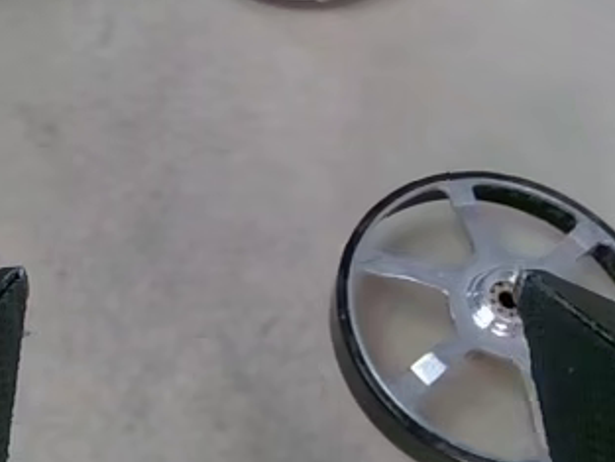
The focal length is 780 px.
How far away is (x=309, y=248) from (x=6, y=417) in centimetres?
14.6

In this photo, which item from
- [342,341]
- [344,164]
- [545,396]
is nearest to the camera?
[545,396]

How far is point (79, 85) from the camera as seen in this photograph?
0.254m

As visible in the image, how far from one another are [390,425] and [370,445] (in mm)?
12

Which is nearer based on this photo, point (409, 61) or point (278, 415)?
point (278, 415)

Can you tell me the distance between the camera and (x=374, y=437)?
0.208 meters

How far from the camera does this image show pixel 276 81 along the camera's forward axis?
26.5 cm

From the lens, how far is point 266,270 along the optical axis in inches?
8.98

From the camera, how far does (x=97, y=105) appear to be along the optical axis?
0.821 ft

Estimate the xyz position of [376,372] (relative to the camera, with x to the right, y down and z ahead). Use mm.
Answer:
(16, 34, 196)

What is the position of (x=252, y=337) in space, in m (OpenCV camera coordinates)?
(-0.015, 0.029, 0.217)

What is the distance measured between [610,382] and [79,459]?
14.5 cm

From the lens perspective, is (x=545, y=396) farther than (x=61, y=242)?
No

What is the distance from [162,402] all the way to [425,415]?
67 mm

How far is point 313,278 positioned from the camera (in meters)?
0.229

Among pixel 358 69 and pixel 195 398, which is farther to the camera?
pixel 358 69

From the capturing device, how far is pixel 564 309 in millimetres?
100

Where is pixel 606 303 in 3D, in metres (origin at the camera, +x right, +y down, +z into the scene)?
(0.035, 0.008, 0.100)

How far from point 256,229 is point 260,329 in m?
0.032

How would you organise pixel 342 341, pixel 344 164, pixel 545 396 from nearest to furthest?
pixel 545 396
pixel 342 341
pixel 344 164

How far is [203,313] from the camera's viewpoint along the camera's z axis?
0.219m

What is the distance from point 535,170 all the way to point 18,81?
17.2 centimetres

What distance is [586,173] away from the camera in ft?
0.845
